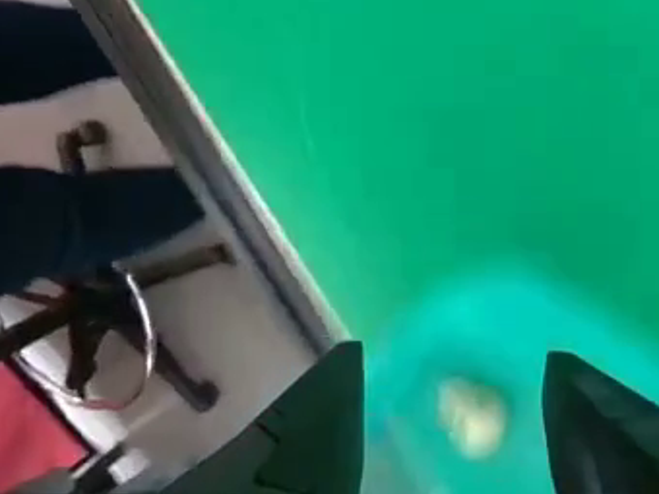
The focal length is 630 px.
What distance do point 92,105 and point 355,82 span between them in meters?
1.327

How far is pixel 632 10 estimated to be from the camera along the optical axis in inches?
6.63

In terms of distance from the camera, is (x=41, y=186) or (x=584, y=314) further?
(x=41, y=186)

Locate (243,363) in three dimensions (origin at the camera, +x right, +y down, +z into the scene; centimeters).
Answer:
(-19.8, 27.3, 149.3)

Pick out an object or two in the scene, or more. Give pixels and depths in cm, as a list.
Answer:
- blurred teal tray (440,316): 22.4 cm
- small cream trinket (470,417): 21.9 cm

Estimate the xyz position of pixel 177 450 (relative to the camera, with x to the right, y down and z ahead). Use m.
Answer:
(-0.402, 0.545, 1.705)

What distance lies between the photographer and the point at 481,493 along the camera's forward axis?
237 millimetres

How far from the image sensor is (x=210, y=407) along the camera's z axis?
158.0cm

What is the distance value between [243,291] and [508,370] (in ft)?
4.052

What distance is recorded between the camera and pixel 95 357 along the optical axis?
168.6 centimetres

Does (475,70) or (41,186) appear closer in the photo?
(475,70)

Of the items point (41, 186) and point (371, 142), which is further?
point (41, 186)

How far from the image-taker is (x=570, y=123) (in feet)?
0.604

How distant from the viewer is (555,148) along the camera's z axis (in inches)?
7.41

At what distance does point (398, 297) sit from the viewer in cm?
23.0

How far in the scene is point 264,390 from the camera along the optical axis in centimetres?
148.4

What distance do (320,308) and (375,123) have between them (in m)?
0.076

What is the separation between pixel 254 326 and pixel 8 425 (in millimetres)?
824
